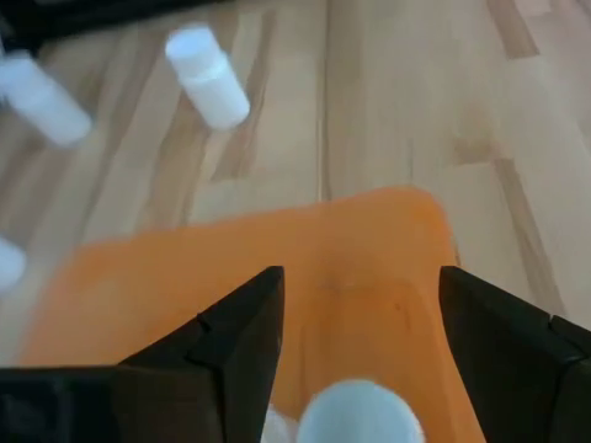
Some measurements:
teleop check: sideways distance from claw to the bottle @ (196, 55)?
left 107 millimetres
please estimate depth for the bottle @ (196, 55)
around 284 millimetres
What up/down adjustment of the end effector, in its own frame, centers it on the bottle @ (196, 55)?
up 66 millimetres
